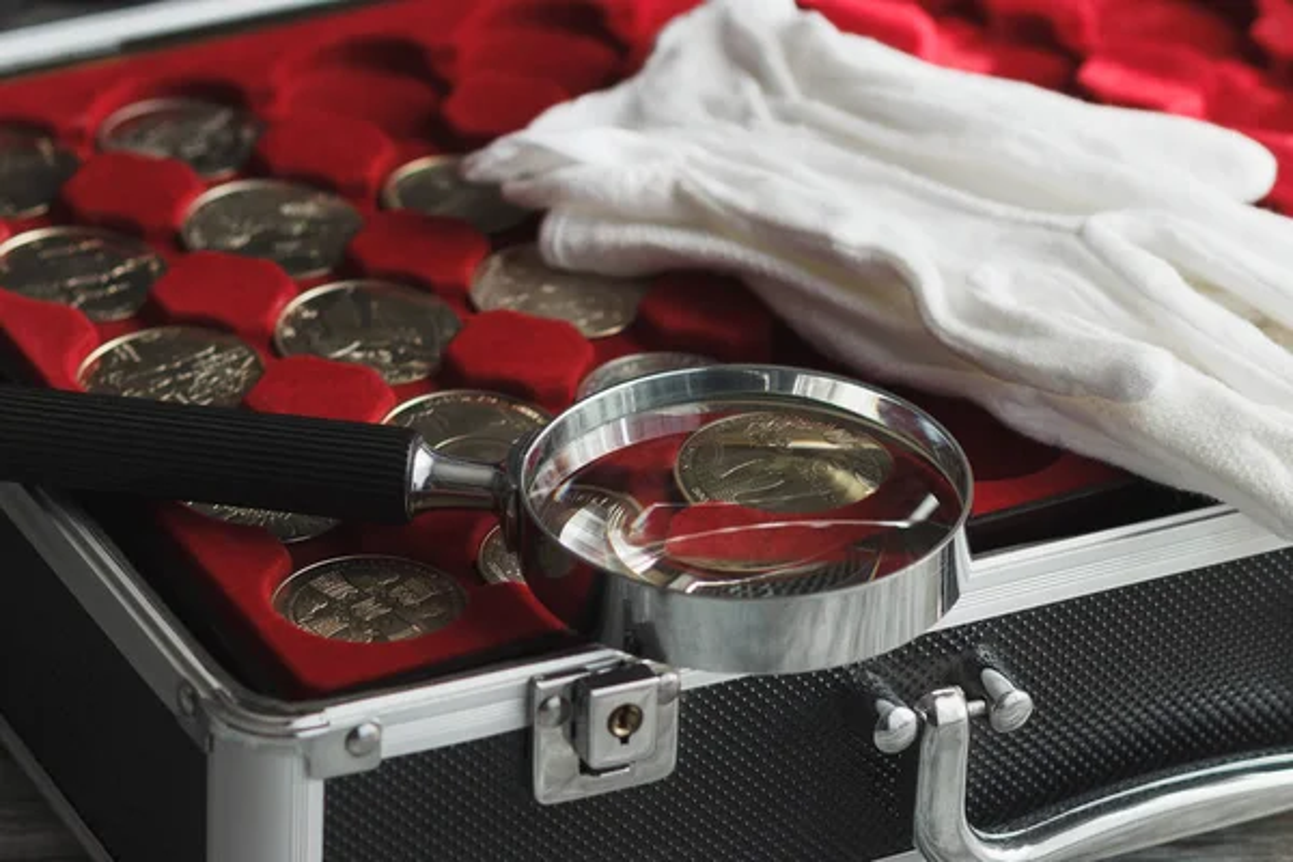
Measured end to end, the silver coin at pixel (781,462) is approximately 3.9 cm.
Measured end to end, the magnifying glass lens is approximately 7.8 cm.
Measured end to end, the magnifying glass chrome rim is approximately 7.9 cm.
